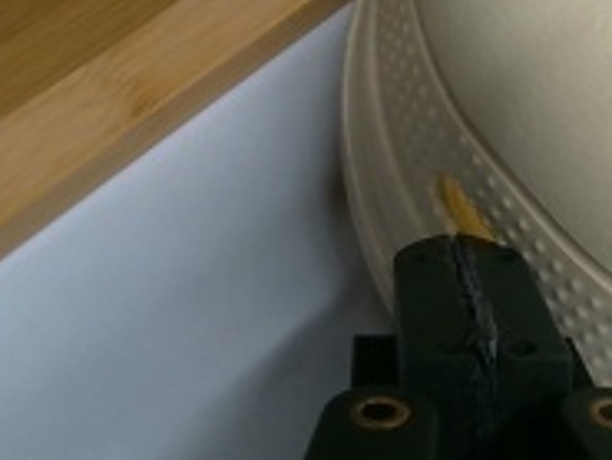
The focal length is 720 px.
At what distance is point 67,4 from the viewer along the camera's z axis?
16.9 cm

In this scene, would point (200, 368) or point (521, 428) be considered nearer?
point (521, 428)

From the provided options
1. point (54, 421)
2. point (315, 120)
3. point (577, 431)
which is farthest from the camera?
point (315, 120)

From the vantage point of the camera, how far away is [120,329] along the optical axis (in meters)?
0.140

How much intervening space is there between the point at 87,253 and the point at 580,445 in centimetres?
10.9

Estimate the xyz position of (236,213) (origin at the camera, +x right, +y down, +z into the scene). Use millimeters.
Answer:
(-14, -3, 149)

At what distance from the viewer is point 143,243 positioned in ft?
0.484

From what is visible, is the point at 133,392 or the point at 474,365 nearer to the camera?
the point at 474,365

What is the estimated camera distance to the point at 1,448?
13.2 centimetres

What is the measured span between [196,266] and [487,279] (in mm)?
71

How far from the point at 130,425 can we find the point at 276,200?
0.051m

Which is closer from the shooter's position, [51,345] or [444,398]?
[444,398]

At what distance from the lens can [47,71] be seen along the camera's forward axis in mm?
161

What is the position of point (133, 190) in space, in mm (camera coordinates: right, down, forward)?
(-35, -8, 153)

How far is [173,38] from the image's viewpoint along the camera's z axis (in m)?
0.157

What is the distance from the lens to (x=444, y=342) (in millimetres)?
78

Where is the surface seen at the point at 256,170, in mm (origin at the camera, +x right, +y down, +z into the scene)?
(-10, -12, 153)

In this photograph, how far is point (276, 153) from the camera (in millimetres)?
154

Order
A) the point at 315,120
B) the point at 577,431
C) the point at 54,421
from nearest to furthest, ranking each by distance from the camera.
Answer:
the point at 577,431 → the point at 54,421 → the point at 315,120

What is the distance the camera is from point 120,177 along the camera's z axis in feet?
0.506

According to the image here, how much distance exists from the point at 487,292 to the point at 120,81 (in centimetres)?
9.8
